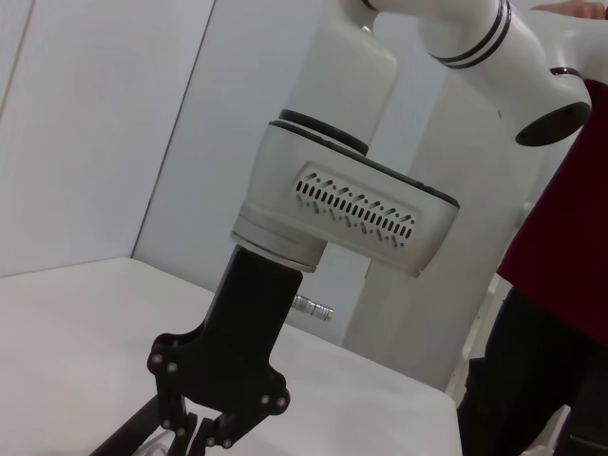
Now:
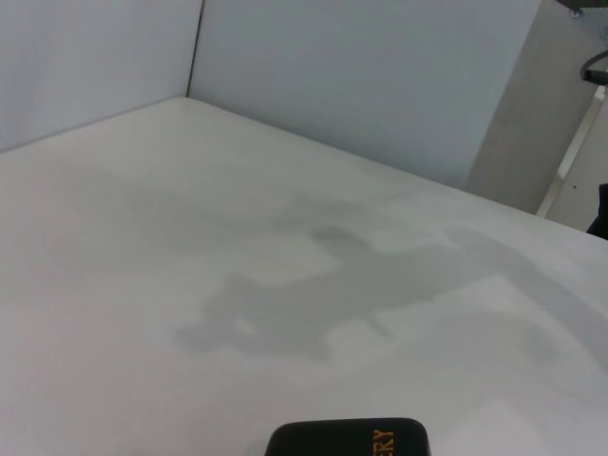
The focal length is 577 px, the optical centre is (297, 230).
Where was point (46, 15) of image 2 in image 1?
[36, 196]
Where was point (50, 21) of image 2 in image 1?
[38, 200]
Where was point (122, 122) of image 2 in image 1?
[76, 271]
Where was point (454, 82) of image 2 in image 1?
[331, 261]
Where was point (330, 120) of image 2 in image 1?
hidden
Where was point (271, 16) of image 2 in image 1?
[201, 206]
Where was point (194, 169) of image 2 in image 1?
[123, 306]
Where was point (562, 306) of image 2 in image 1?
[379, 421]
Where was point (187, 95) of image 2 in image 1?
[131, 256]
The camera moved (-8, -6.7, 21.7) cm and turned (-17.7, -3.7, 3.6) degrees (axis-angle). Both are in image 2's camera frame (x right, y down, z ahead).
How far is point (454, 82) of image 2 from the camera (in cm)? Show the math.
In image 1: (331, 261)
Lens distortion: small
Without the rotation = (331, 261) rotated by (17.7, 3.7, -3.6) degrees = (367, 76)
Shift in x = 367 - 454 = -87 px
Pixels from centre = 367 - 297 = 70 px
Depth = (focal length * move right - pixels from centre * move ahead) / shift = (577 * (-8) - 70 * 21.7) / (-87) = (-4616 - 1519) / (-87) = -6135 / (-87) = 70.5 cm
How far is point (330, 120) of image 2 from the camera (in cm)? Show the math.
In image 1: hidden, so can't triangulate
Estimated depth: about 75.2 cm
